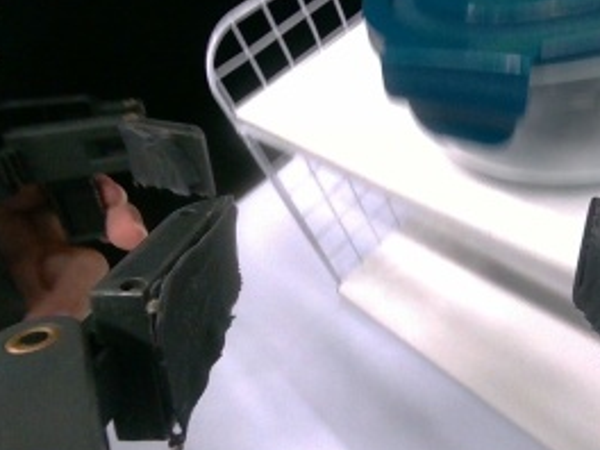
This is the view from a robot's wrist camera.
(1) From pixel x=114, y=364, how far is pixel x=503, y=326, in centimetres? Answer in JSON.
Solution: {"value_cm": 32}
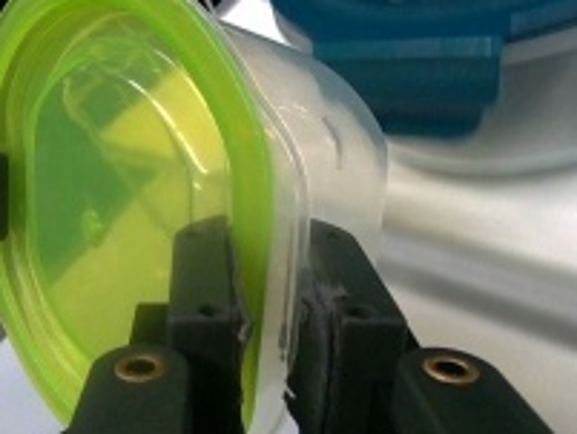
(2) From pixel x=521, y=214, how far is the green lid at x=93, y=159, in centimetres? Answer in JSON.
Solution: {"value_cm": 35}
